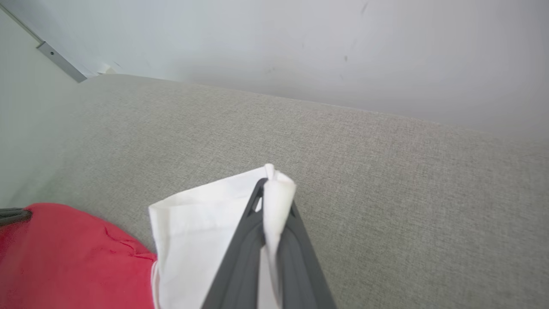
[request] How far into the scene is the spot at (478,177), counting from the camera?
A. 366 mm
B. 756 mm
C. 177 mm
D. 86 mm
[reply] C.
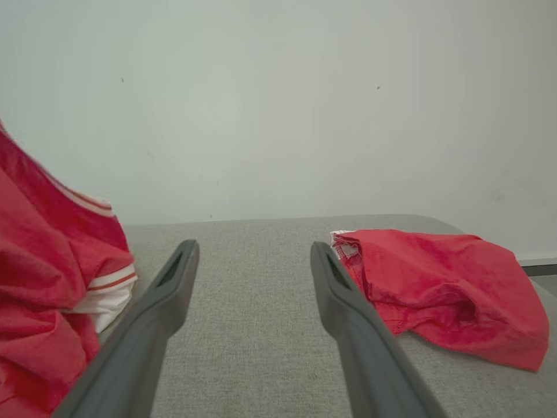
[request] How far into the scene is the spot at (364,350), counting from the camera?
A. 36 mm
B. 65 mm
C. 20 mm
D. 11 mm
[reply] B.
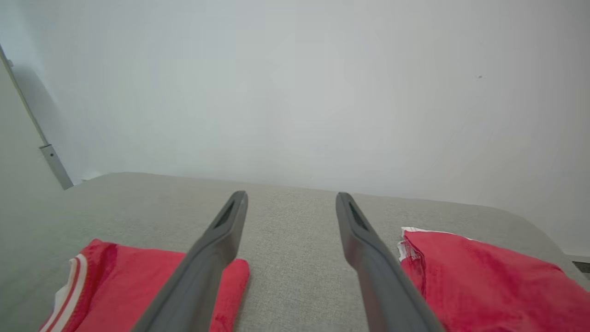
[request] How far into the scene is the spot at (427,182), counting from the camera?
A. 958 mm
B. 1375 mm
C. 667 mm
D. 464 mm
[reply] C.
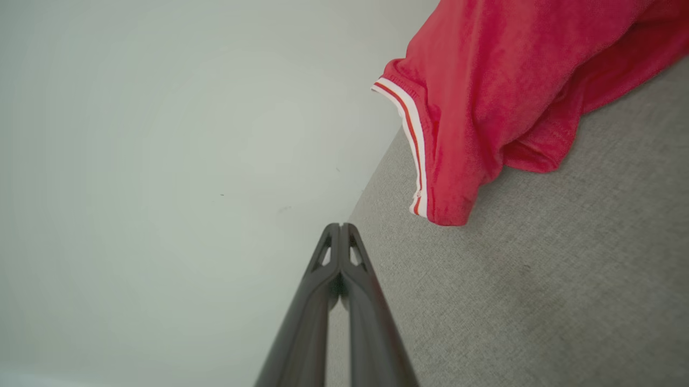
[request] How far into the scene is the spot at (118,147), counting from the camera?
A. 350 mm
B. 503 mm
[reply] A.
